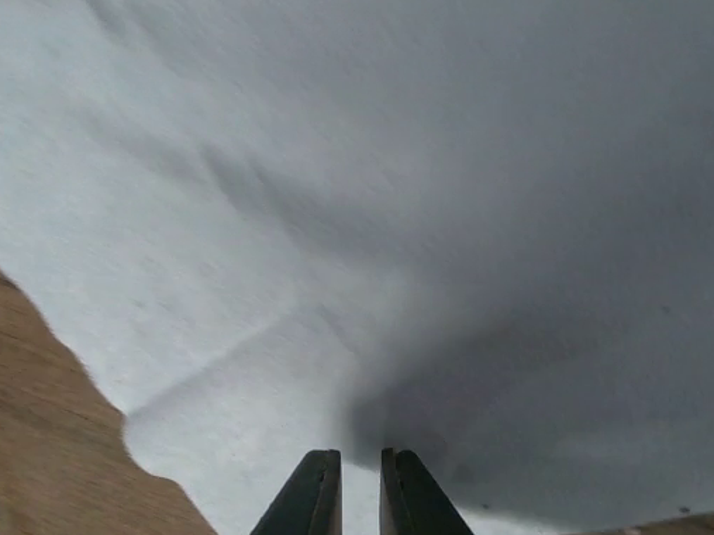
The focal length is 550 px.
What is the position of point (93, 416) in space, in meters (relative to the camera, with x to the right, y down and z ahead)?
(-0.062, 0.035, 0.127)

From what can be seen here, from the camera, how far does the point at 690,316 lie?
0.226ft

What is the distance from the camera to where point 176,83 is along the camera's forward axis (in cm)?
8.3

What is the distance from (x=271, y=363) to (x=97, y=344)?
0.04 metres

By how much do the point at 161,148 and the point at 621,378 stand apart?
7.8 centimetres

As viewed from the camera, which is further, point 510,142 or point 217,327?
point 217,327

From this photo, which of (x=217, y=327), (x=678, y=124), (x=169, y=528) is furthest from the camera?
(x=169, y=528)

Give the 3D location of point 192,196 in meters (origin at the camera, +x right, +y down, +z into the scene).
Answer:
(-0.027, -0.012, 0.091)

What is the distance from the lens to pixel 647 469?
79 millimetres

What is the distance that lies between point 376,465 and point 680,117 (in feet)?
0.23

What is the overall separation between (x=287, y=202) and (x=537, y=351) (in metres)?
0.04

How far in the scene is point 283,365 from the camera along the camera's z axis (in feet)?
0.32

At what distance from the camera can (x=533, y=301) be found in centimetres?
7.6

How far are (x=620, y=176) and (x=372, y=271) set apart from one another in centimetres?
3.6

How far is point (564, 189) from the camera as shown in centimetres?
6.9

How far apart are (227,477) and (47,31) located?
0.300ft

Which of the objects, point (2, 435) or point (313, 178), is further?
point (2, 435)

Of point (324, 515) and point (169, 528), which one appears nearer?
point (324, 515)

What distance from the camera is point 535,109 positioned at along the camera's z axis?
66mm

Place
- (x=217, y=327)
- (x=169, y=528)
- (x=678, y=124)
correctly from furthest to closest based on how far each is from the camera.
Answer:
(x=169, y=528) → (x=217, y=327) → (x=678, y=124)

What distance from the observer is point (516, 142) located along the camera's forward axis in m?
0.07

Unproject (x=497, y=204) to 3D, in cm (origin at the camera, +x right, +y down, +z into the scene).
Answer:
(1.8, -0.8, 7.2)

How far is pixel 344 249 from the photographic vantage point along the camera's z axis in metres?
0.08
